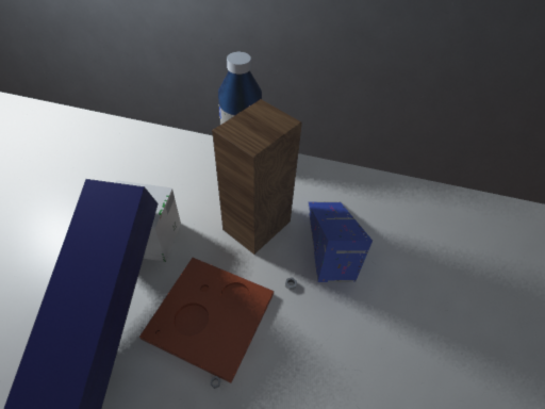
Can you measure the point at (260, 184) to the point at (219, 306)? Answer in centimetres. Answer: 15 centimetres
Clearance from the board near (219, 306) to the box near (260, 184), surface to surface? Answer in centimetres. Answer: 4 centimetres
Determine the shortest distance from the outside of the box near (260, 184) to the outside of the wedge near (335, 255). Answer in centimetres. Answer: 3 centimetres
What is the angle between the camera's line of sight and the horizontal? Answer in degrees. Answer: 50 deg
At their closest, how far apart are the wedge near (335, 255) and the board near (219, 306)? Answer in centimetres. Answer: 6 centimetres
